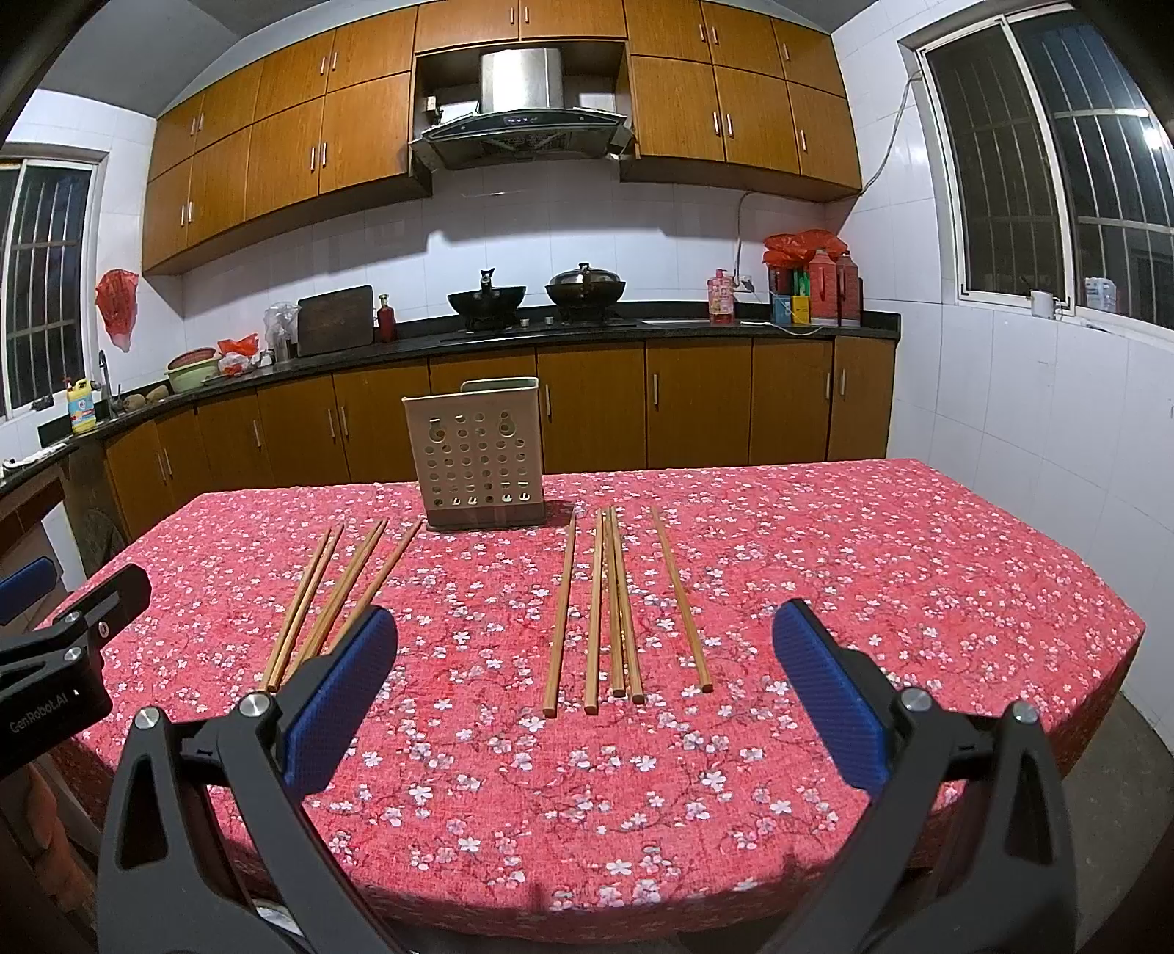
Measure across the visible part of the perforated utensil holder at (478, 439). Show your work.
Real span ≈ 13.1 cm
Opposite edges: (414, 457), (541, 450)
Span in the image = sqrt((541 - 414)^2 + (457 - 450)^2) = 127 px
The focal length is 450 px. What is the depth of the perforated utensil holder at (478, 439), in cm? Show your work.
Distance = focal length * real span / span in the image = 450 * 13.1 / 127 = 46.4 cm
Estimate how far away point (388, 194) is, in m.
1.594
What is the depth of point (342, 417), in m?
1.524
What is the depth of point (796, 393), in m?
1.658
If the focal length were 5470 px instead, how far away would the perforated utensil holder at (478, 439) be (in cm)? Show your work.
Distance = focal length * real span / span in the image = 5470 * 13.1 / 127 = 564.2 cm
